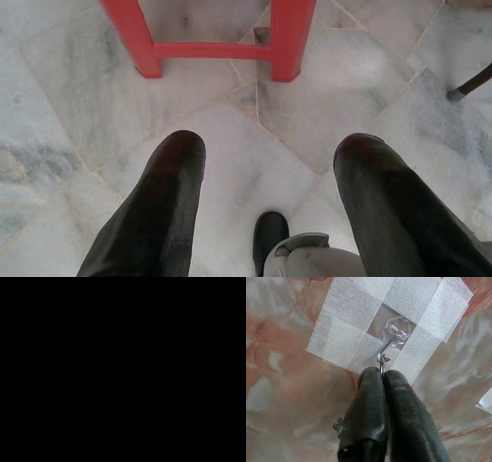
Estimate how far the hook at <391, 342> lies from point <258, 337> in the physical scene.
8.9 centimeters
Relative to the camera, is point <381, 376> farther off than point <468, 350>? True or false?
false
What is the distance between the camera and the hook at <391, 342>?
12.1 centimeters
How far does point <258, 337> lie from the point of view of this shot?
9.1 centimeters
Need depth of point <394, 362> from the camera.
13.1 centimeters
For point <463, 425> and point <487, 318>, which is farther from the camera?
point <463, 425>
